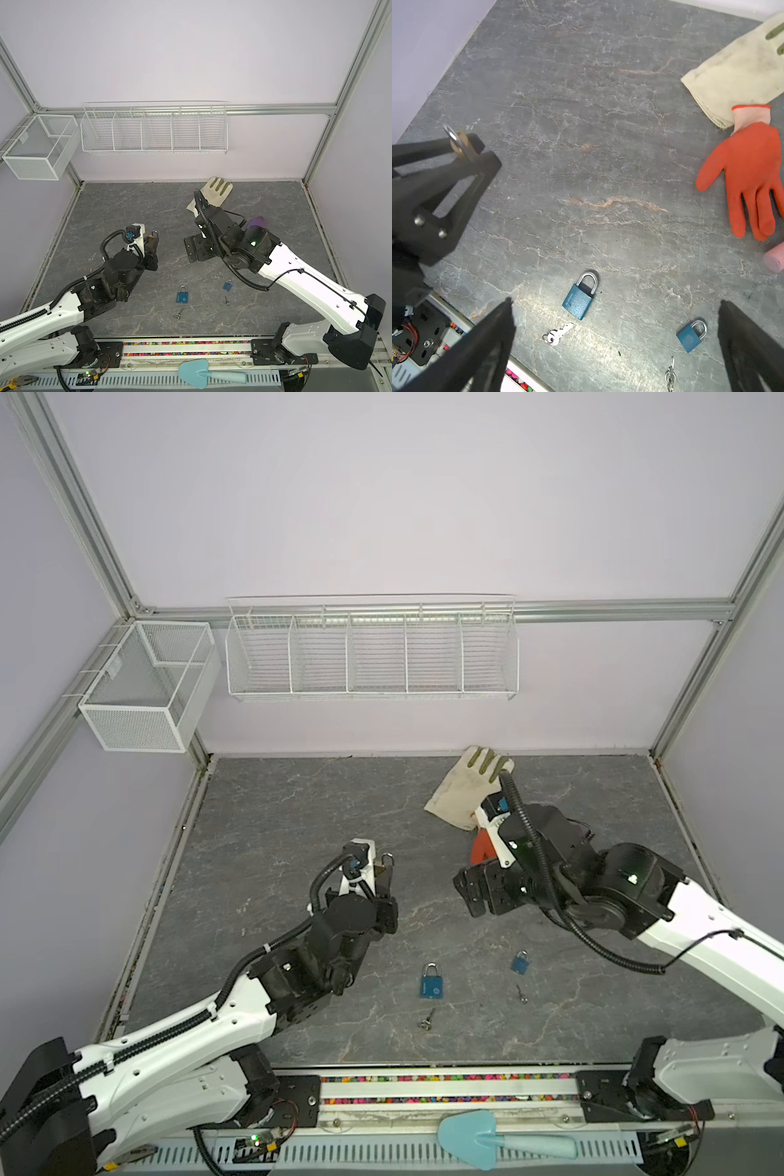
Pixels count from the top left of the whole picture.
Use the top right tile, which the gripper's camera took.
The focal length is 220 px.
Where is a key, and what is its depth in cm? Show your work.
Location: (558, 334)
Endpoints: (546, 342), (572, 326)
Size in the image = sqrt((572 - 546)^2 + (342 - 326)^2) = 31 px
Real size ≈ 4.5 cm
Depth = focal length * real size / size in the image = 220 * 4.5 / 31 = 31.9 cm
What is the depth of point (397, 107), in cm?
50.1
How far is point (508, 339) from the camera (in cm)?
9.8
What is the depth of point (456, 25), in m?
0.546
